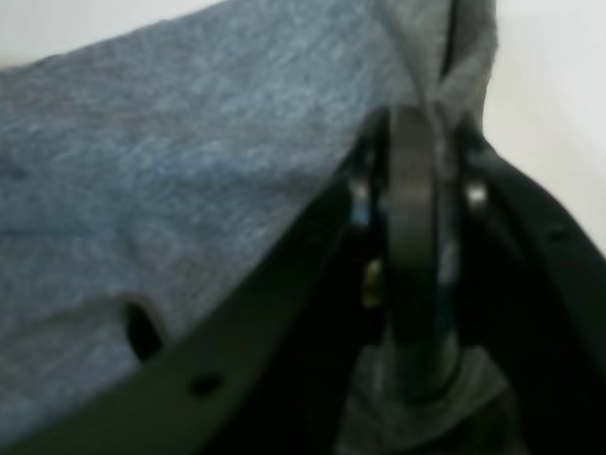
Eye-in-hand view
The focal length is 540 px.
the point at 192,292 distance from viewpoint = 16 centimeters
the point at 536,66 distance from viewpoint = 15 centimeters
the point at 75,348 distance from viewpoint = 16 centimeters
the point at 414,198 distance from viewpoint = 9 centimeters
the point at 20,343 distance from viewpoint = 17 centimeters
